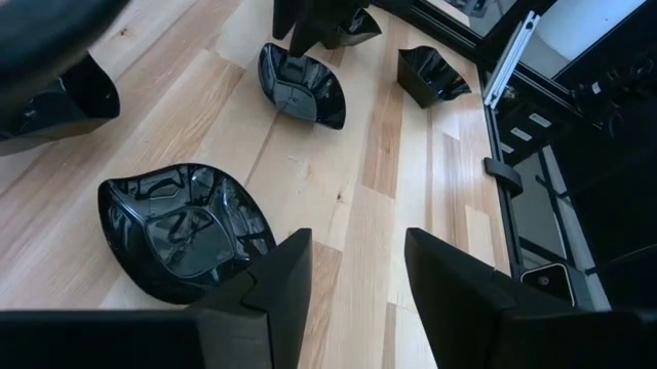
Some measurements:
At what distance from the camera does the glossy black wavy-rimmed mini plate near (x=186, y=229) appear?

19.5 cm

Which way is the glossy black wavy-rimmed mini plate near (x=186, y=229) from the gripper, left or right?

Left

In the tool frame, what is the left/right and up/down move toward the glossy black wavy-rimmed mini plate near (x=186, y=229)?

Left: 9.5 cm, down: 3.4 cm

